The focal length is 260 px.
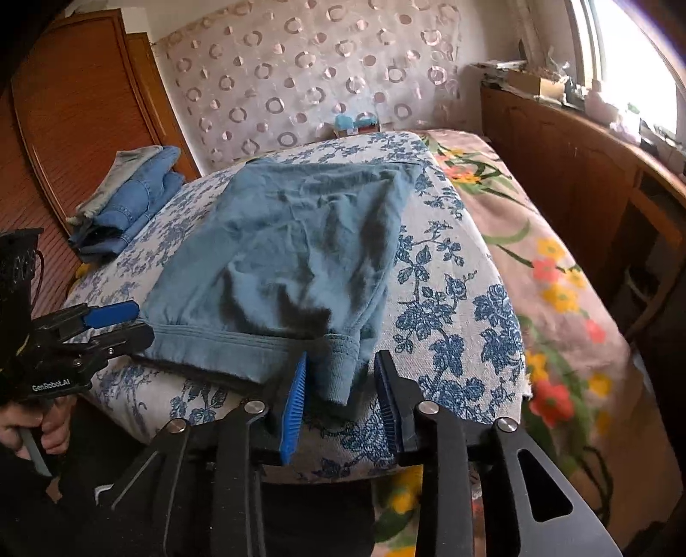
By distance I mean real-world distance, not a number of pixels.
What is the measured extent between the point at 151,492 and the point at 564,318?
61.6cm

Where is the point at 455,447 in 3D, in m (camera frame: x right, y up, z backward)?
(0.031, -0.039, -0.059)

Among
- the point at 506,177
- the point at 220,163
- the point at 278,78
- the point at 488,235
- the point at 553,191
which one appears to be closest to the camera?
the point at 488,235

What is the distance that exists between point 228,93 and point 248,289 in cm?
239.4

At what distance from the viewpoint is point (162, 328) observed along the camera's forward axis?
174mm

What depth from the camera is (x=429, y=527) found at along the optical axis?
0.04m

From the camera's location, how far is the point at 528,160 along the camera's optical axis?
1156 mm

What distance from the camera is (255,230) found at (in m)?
0.23

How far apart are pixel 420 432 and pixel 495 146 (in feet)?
6.97

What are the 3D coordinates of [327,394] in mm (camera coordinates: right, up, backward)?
(-4, -42, -116)

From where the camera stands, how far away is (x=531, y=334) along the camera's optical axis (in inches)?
16.52

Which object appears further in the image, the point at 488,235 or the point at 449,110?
the point at 449,110

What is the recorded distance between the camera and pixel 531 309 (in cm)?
44.4

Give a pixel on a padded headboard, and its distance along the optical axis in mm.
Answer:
(309,73), 1559 mm

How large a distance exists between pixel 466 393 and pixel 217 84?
2569mm

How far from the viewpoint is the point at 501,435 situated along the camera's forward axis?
62mm

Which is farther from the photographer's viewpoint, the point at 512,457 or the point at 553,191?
the point at 553,191

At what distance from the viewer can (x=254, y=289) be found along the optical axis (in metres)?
0.18
